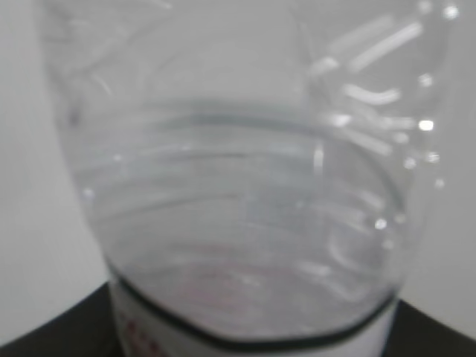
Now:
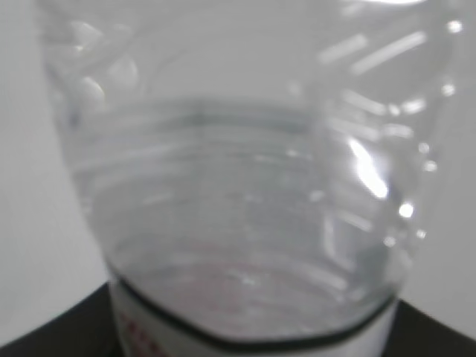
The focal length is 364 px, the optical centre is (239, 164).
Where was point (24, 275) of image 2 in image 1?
[87, 280]
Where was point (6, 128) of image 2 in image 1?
[39, 152]
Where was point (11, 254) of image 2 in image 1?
[71, 264]
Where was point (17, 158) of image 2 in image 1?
[56, 177]
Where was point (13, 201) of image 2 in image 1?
[61, 216]
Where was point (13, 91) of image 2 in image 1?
[37, 117]
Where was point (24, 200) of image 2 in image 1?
[72, 213]
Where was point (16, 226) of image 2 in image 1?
[70, 238]
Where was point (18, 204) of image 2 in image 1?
[67, 218]
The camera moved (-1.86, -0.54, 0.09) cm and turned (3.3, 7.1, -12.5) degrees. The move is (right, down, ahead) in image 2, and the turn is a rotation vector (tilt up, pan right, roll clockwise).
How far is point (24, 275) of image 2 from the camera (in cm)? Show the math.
Same point in image 1: (87, 280)
Lens distortion: small
Corrected for the turn = (87, 280) rotated by (-3.3, -7.1, 12.5) degrees = (1, 268)
Shift in x = 1 - 24 = -23 px
Pixels from centre = 1 - 239 = -238 px
Depth = (focal length * move right - pixels from centre * move ahead) / shift = (364 * (-1.86) - (-238) * 0.09) / (-23) = (-677.04 - (-21.42)) / (-23) = -655.62 / (-23) = 28.5 cm
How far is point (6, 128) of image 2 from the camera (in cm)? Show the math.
Same point in image 1: (39, 152)
Lens distortion: small
Corrected for the turn = (39, 152) rotated by (-3.3, -7.1, 12.5) degrees = (-17, 121)
Shift in x = -17 - 6 = -23 px
Pixels from centre = -17 - 239 = -256 px
Depth = (focal length * move right - pixels from centre * move ahead) / shift = (364 * (-1.86) - (-256) * 0.09) / (-23) = (-677.04 - (-23.04)) / (-23) = -654 / (-23) = 28.4 cm
